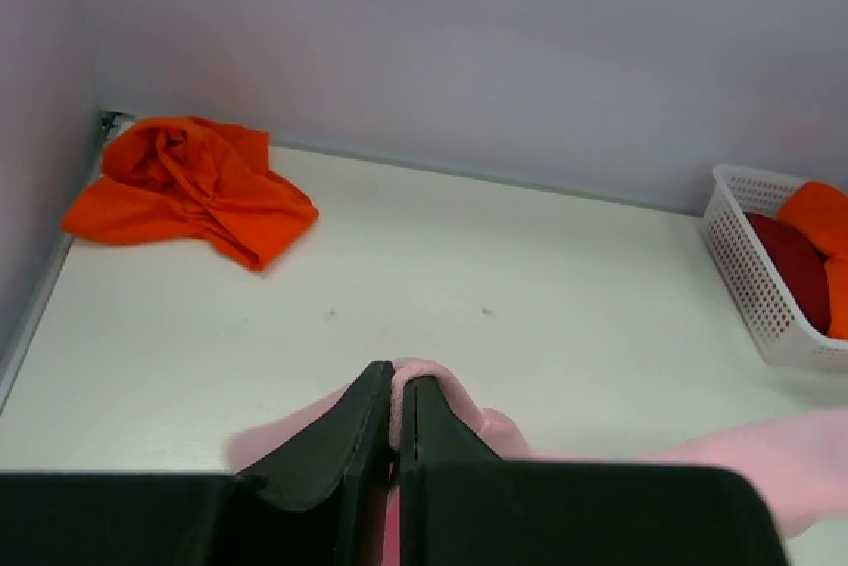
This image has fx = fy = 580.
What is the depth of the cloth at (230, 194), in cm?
64.9
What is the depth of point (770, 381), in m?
0.764
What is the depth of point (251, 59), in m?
0.736
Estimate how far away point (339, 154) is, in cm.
84.5
